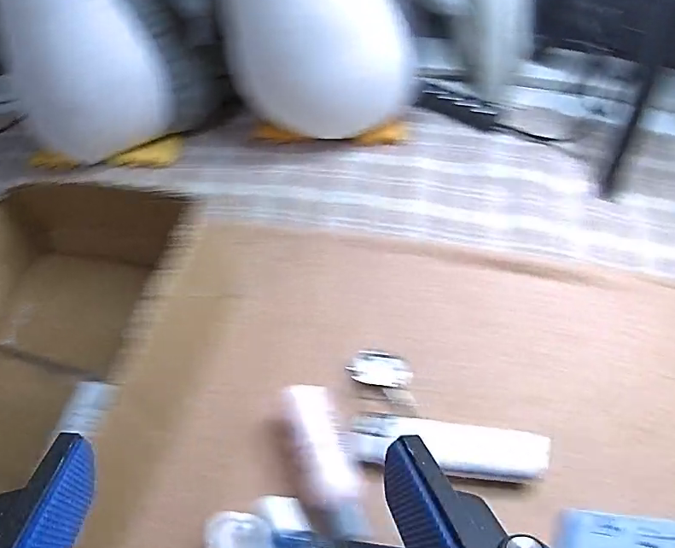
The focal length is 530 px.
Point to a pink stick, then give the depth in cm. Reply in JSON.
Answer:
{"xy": [317, 447], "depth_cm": 21.1}

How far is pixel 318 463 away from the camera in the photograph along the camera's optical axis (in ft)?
0.68

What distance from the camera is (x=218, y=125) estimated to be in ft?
1.32

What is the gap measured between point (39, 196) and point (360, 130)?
21.4 cm

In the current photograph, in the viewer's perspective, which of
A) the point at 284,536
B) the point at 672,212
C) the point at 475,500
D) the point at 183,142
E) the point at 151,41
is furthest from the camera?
the point at 183,142

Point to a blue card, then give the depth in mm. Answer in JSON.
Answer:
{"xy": [637, 545], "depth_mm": 175}

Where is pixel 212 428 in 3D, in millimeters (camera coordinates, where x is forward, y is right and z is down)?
(240, -58, 74)

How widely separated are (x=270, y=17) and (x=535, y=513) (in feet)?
0.97

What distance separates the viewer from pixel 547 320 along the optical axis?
25.6 cm

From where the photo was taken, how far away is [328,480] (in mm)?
203

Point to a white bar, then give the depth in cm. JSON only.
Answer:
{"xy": [483, 451], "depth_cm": 21.1}

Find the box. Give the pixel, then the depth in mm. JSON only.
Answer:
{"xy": [31, 362], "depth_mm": 270}

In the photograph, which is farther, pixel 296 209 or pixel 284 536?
pixel 296 209

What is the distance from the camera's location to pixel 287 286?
0.947ft

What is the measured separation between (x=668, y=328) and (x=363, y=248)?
0.588ft

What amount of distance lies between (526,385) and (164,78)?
11.91 inches

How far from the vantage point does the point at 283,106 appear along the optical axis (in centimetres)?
33.3

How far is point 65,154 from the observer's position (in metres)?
0.38

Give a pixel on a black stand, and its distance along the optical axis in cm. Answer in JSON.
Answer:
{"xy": [637, 114], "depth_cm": 27.1}

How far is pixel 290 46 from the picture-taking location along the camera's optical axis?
0.30 metres

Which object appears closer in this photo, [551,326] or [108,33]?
[551,326]

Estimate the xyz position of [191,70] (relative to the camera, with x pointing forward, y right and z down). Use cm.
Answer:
(35.4, -10.1, -15.0)
